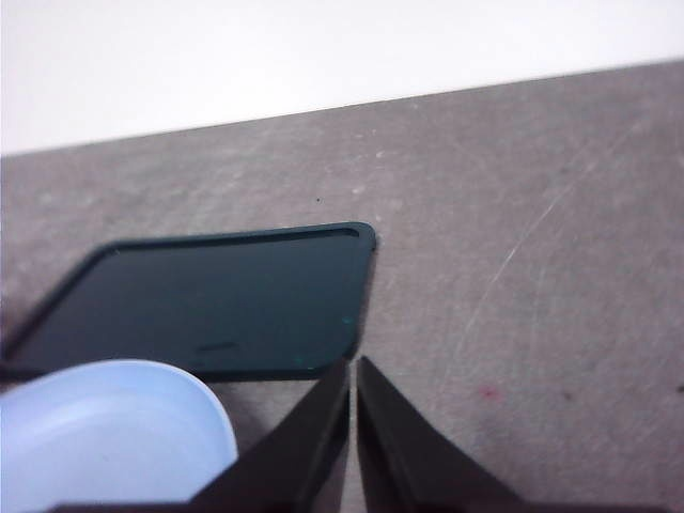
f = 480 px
Where in the image do you see a black tray, and how far from the camera (in cm)? -> (215, 300), 35.5 centimeters
What's the depth to the surface at (533, 88)? -> About 64.1 centimeters.
How much further from the camera does the surface at (572, 51) appear to be than the surface at (618, 160)? -> About 21.1 centimeters.
